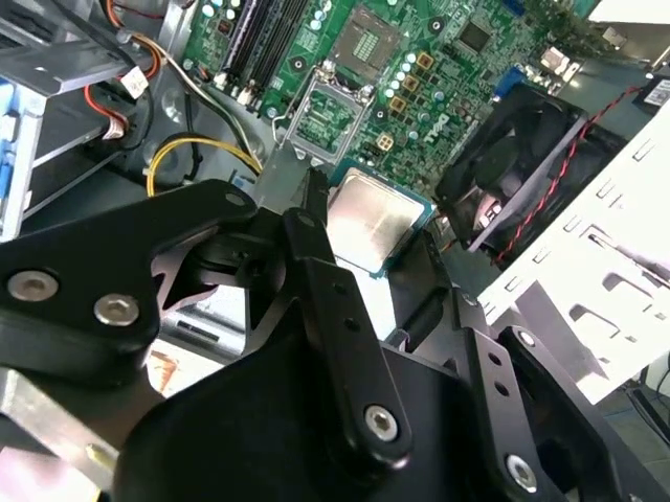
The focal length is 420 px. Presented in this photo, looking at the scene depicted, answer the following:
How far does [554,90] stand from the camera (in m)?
0.294

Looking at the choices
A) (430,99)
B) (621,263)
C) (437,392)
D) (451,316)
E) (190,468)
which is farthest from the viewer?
(621,263)

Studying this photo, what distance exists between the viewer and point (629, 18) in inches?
9.96

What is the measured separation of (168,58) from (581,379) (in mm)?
390

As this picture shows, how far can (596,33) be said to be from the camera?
247 mm

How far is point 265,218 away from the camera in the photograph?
117 mm

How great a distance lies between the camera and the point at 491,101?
1.080 feet

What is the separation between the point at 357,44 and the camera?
0.308 meters

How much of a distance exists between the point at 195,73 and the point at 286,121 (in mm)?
78

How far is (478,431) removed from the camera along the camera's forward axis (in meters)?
0.075

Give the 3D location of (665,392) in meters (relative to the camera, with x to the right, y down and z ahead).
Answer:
(1.253, 0.549, 1.549)

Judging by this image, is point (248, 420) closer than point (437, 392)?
Yes

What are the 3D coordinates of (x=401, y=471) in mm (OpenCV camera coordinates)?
(11, 36, 66)

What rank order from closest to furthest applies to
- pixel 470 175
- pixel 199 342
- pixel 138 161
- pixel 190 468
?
1. pixel 190 468
2. pixel 199 342
3. pixel 470 175
4. pixel 138 161

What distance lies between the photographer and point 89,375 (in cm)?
6.3

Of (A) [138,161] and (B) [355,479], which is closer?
(B) [355,479]

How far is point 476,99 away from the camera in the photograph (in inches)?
12.97

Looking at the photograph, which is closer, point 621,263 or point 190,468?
point 190,468

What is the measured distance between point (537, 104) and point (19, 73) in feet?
0.911

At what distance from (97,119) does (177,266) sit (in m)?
0.248

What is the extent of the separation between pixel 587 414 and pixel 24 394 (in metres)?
0.113

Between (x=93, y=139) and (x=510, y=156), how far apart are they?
0.287 m

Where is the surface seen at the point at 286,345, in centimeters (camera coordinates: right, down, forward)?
(-0.9, 1.9, 7.9)
